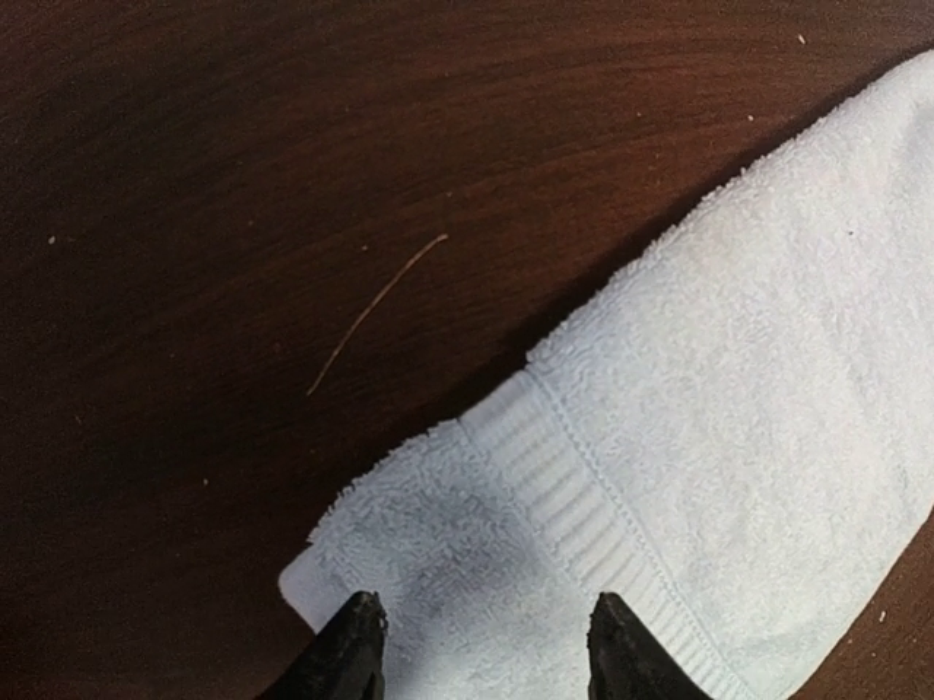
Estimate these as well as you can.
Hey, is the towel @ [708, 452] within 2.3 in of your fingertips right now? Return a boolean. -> false
